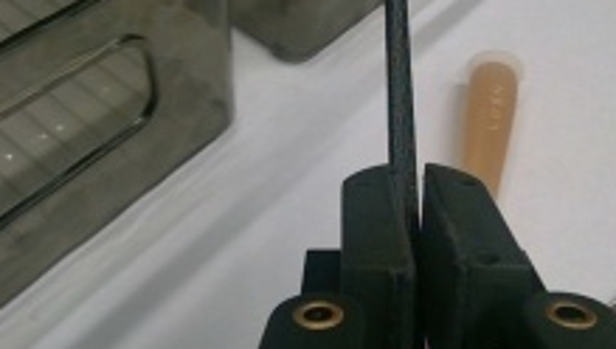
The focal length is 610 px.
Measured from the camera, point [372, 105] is 23 centimeters away.
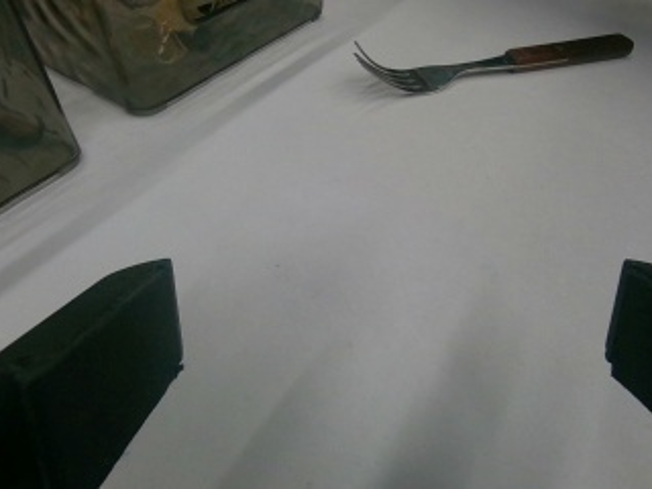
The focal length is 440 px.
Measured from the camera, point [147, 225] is 17 centimeters away.
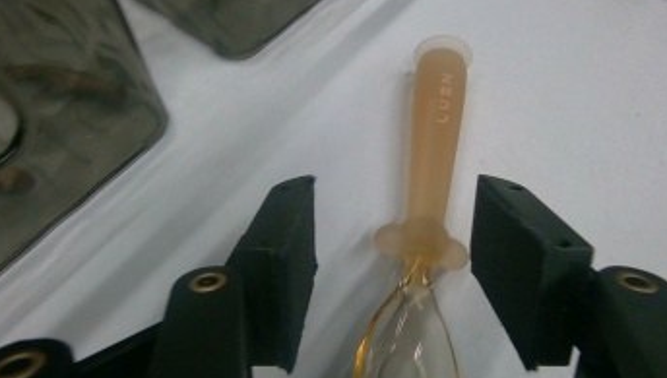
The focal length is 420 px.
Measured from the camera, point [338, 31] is 17 centimeters away.
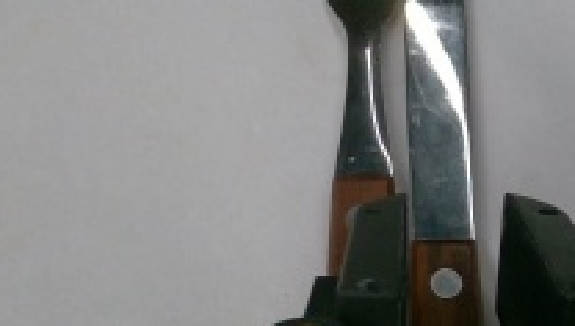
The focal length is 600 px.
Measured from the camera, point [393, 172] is 12 centimeters away.
